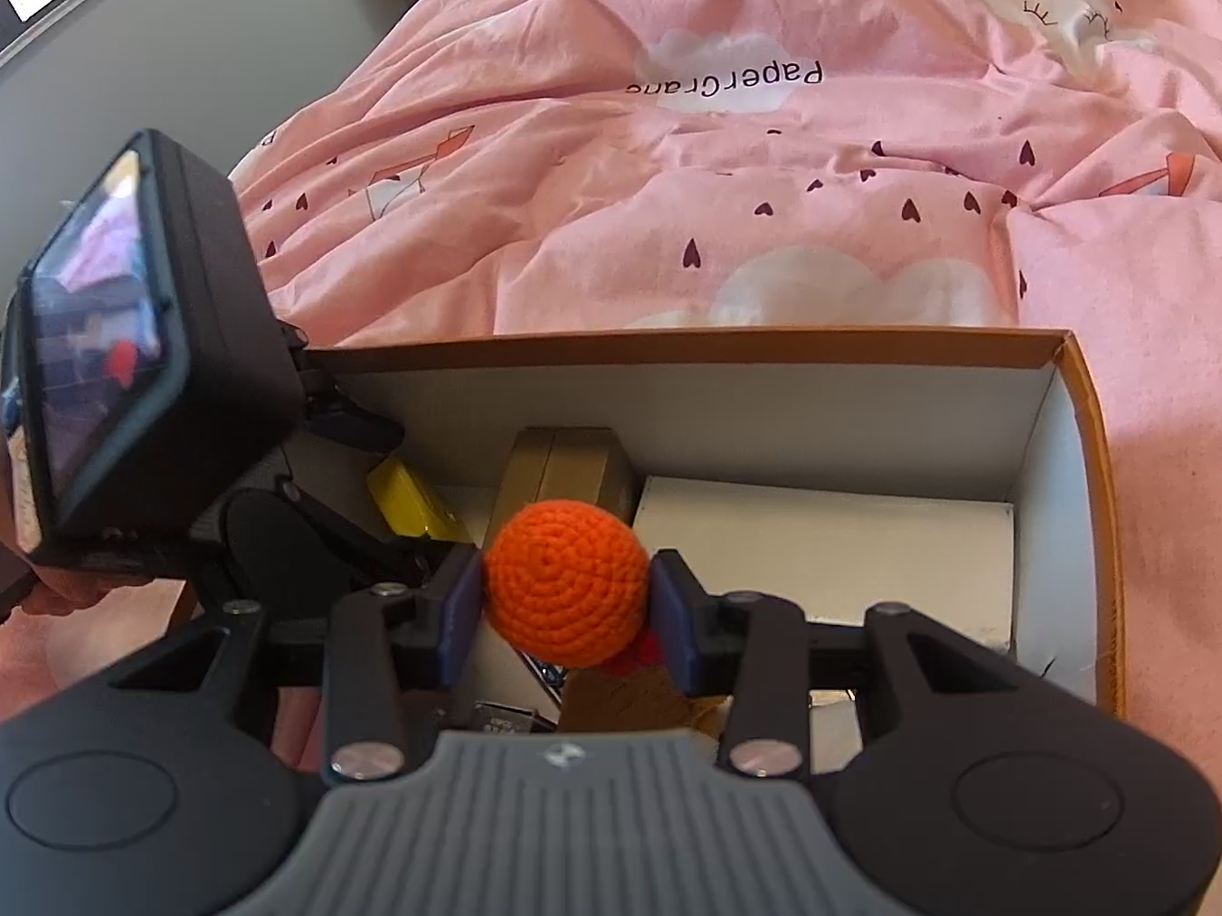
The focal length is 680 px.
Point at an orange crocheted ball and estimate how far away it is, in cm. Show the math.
Position in the image: (567, 571)
Edge pixels: (566, 500), (566, 665)
Apparent size = 665 − 500 = 165 px
Real size ≈ 3.4 cm
Distance = focal length × real size ÷ apparent size = 680 × 3.4 ÷ 165 = 14.0 cm
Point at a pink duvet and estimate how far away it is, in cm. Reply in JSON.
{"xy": [908, 99], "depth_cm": 39.3}
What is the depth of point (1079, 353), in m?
0.157
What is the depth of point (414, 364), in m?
0.260
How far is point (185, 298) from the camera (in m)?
0.104
